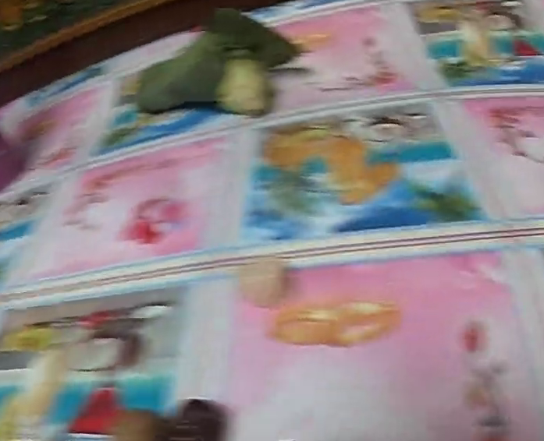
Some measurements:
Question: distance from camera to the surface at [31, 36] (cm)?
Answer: 120.3

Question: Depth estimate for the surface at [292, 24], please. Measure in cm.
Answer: 43.5

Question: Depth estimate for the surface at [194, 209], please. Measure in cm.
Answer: 28.2

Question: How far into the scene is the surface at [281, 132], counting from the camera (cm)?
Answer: 33.2

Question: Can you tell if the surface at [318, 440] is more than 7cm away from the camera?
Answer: yes

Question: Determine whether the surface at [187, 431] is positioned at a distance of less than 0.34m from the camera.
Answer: yes

